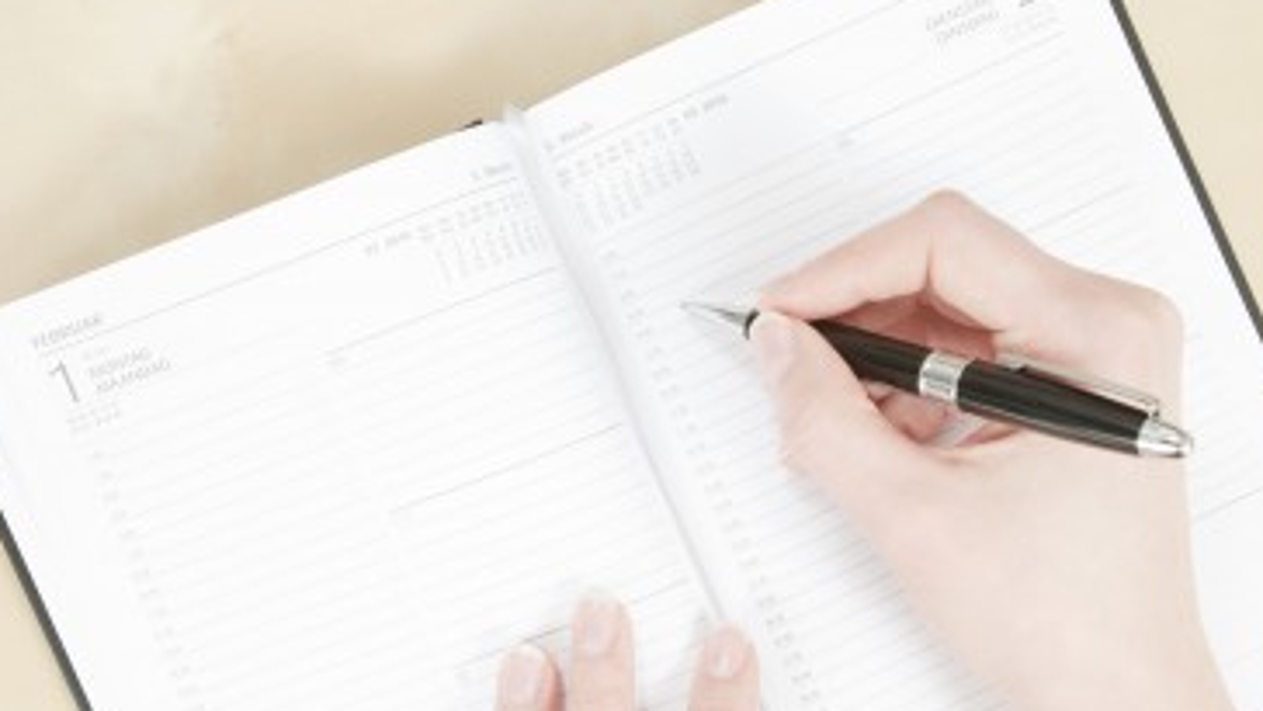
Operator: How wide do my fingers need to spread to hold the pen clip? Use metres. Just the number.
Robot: 0.003
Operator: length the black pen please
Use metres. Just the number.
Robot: 0.121
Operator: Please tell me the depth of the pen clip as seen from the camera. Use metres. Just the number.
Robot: 0.591
